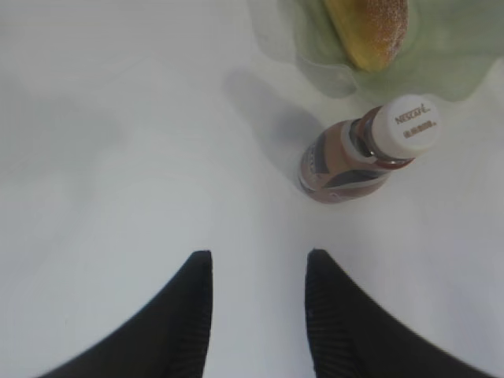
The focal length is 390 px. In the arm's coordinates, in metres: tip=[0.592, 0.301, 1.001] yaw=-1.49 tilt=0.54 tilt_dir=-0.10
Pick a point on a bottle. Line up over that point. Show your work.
Bottle: at (350, 161)
Where the gripper would land: (229, 251)
Offset right in the picture ≈ 0.072 m
Offset up in the picture ≈ 0.061 m
Picture right, in the arm's axes = (cos(yaw), sin(yaw)) = (cos(-1.49), sin(-1.49)) = (0.081, -0.997)
Picture up, in the arm's axes = (-sin(yaw), cos(yaw)) = (0.997, 0.081)
Move = offset right × picture right + offset up × picture up = 0.072 × (0.081, -0.997) + 0.061 × (0.997, 0.081) = (0.067, -0.067) m
Target = tip + move = (0.592, 0.301) + (0.067, -0.067) = (0.659, 0.234) m
Distance to move = √(0.067² + (-0.067)²) = 0.095 m
Lined up before the move (within 0.02 m)? 0.095 ≥ 0.02, so no
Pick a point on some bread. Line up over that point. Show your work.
Bread: at (372, 27)
Where the gripper would land: (229, 251)
Offset right in the picture ≈ 0.113 m
Offset up in the picture ≈ 0.186 m
Picture right, in the arm's axes = (cos(yaw), sin(yaw)) = (cos(-1.49), sin(-1.49)) = (0.081, -0.997)
Picture up, in the arm's axes = (-sin(yaw), cos(yaw)) = (0.997, 0.081)
Move = offset right × picture right + offset up × picture up = 0.113 × (0.081, -0.997) + 0.186 × (0.997, 0.081) = (0.195, -0.098) m
Target = tip + move = (0.592, 0.301) + (0.195, -0.098) = (0.787, 0.203) m
Distance to move = √(0.195² + (-0.098)²) = 0.218 m
Lined up before the move (within 0.02 m)? 0.218 ≥ 0.02, so no
